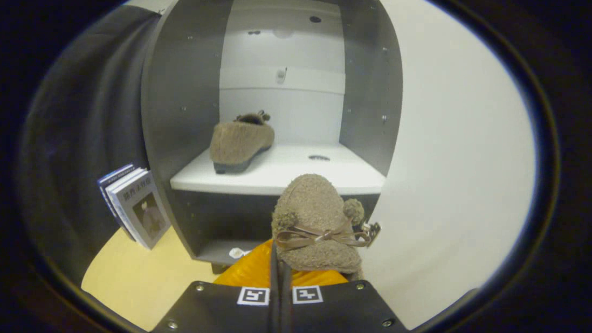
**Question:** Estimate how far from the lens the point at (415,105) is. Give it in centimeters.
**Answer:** 17.8 centimeters

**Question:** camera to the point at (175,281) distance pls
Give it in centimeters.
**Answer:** 27.9 centimeters

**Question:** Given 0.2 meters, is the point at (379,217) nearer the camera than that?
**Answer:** no

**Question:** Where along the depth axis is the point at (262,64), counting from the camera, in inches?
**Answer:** 15.4 inches

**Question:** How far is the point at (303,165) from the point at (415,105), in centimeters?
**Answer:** 21.3 centimeters

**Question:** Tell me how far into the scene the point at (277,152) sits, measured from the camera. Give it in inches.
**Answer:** 14.7 inches

